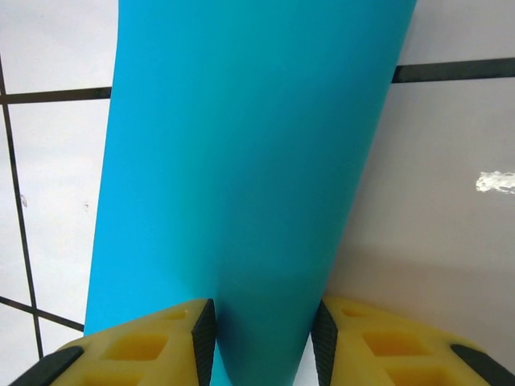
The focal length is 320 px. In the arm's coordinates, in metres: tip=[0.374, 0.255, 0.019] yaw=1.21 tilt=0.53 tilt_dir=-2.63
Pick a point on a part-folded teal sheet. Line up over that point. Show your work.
Part-folded teal sheet: at (247, 102)
Where the gripper would land: (264, 313)
Offset right in the image ≈ -0.001 m
Offset up in the image ≈ 0.059 m
Image right, in the arm's axes = (cos(yaw), sin(yaw)) = (cos(1.21), sin(1.21)) = (0.353, 0.936)
Image up, in the arm's axes = (-sin(yaw), cos(yaw)) = (-0.936, 0.353)
Move = offset right × image right + offset up × image up = -0.001 × (0.353, 0.936) + 0.059 × (-0.936, 0.353) = (-0.056, 0.020) m
Target = tip + move = (0.374, 0.255) + (-0.056, 0.020) = (0.318, 0.275) m
Length of the move = √((-0.056)² + 0.020²) = 0.059 m
Already lined up (within 0.02 m)? 0.059 ≥ 0.02, so no
